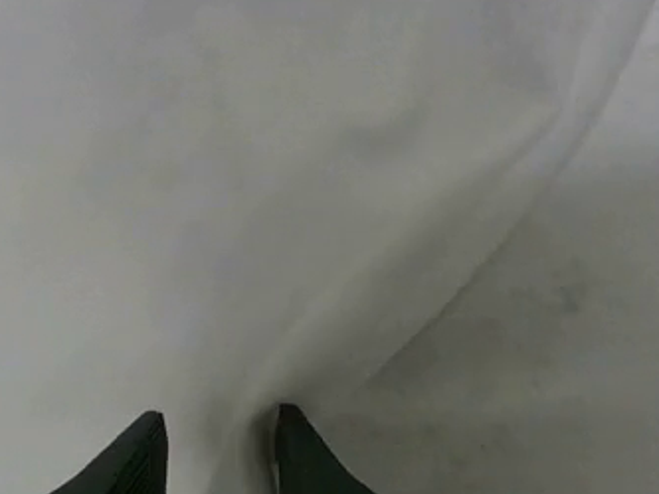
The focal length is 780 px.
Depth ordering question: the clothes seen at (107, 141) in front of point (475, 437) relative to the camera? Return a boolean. False
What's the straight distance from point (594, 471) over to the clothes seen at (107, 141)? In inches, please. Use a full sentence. The actual distance between point (594, 471) and the clothes seen at (107, 141) is close to 4.5 inches.
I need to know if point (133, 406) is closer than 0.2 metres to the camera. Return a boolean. True
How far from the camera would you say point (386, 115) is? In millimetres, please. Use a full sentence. The distance from the camera to point (386, 115) is 141 millimetres.
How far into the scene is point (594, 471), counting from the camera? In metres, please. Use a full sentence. In this image, the depth of point (594, 471) is roughly 0.135 metres.
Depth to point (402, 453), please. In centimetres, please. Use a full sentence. From the lens, point (402, 453) is about 14.8 centimetres away.
